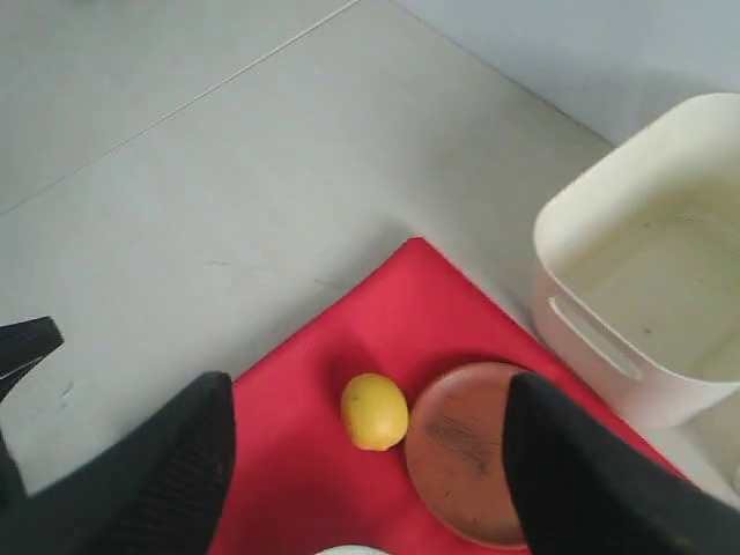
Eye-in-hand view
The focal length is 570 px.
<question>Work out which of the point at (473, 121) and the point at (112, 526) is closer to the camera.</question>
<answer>the point at (112, 526)</answer>
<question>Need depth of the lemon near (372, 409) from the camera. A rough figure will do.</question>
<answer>473 mm</answer>
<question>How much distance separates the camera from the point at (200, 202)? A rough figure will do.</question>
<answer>696 mm</answer>
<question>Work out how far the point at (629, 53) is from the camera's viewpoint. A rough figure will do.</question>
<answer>550 mm</answer>
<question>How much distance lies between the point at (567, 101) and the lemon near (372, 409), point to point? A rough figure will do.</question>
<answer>426 mm</answer>
